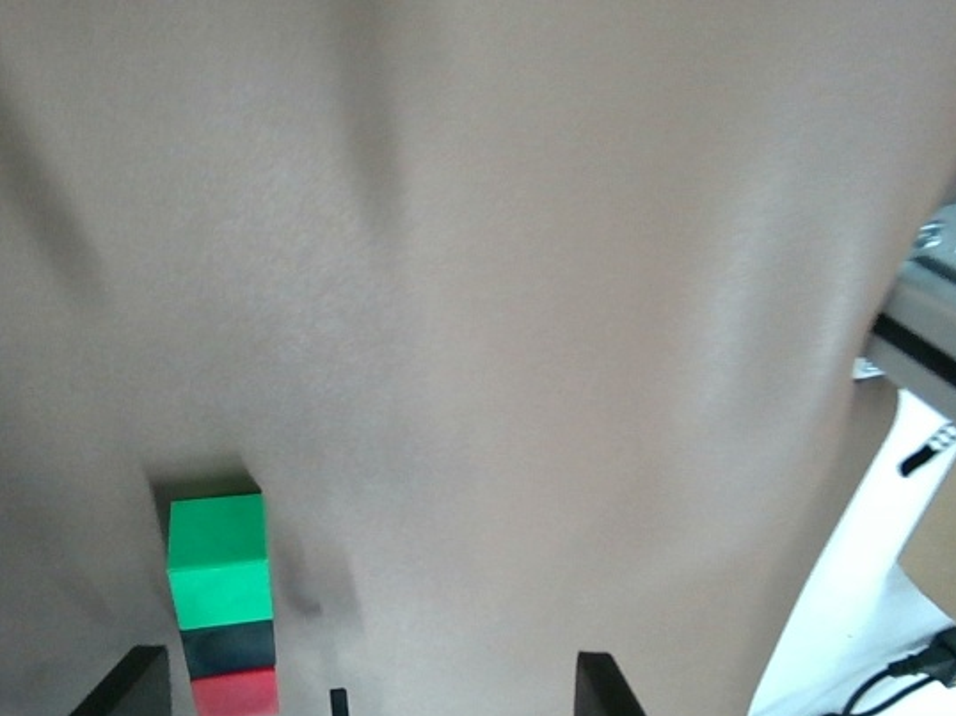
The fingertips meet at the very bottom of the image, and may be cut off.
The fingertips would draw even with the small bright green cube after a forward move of 3.0 in.
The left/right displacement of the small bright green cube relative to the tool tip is 2.3 in to the left.
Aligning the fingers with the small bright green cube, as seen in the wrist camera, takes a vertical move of 0.8 in up.
